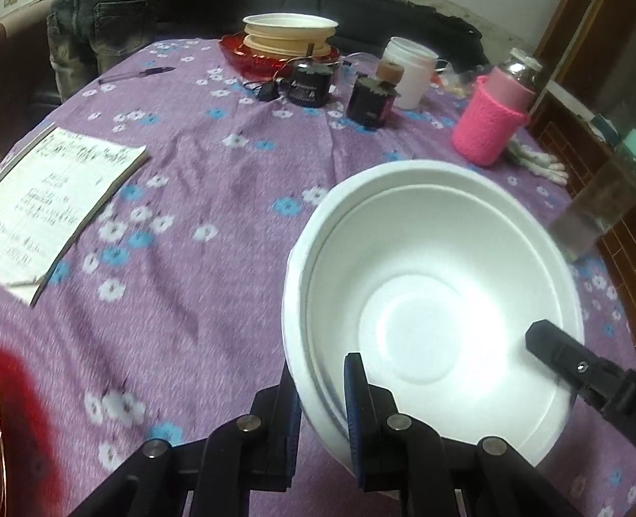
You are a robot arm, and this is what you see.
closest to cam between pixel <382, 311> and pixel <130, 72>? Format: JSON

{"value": "pixel <382, 311>"}

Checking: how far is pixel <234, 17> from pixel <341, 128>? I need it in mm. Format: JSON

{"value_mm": 1177}

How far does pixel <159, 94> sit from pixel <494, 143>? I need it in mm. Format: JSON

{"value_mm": 469}

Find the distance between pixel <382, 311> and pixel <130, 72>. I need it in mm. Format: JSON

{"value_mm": 535}

